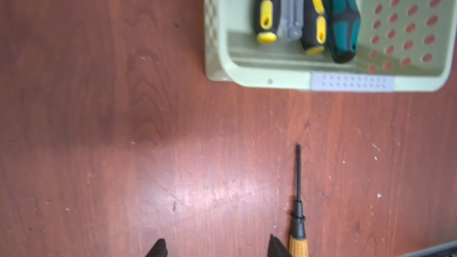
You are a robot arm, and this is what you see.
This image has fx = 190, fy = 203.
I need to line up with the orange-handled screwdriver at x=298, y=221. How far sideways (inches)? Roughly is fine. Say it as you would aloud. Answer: right four inches
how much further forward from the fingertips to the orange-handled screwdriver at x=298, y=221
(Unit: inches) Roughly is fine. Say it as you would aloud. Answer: four inches
